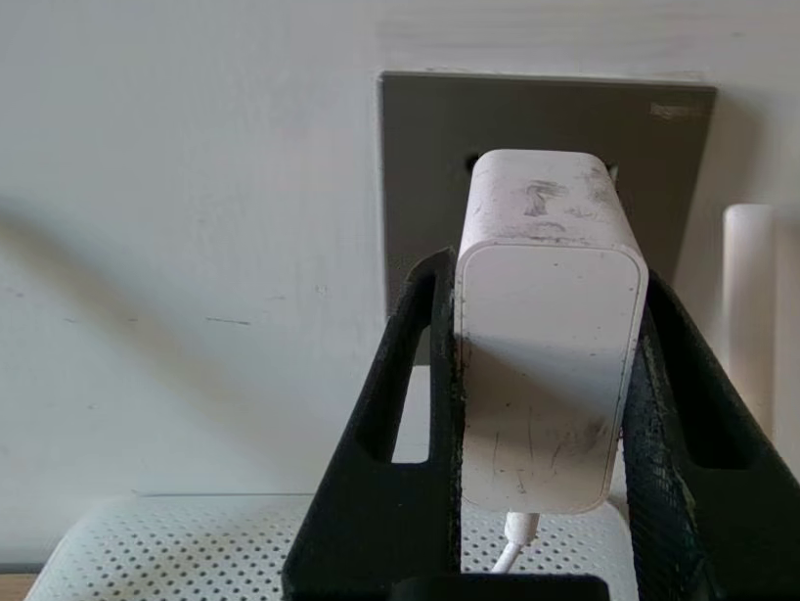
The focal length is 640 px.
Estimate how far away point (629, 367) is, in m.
0.103
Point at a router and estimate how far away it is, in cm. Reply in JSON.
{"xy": [174, 568], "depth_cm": 22.1}
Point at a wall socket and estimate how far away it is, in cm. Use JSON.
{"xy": [439, 135], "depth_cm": 16.6}
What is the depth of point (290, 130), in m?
0.171
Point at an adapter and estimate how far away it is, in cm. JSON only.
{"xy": [548, 331], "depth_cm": 10.1}
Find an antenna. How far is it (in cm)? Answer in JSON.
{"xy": [747, 312], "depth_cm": 19.2}
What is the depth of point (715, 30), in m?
0.161
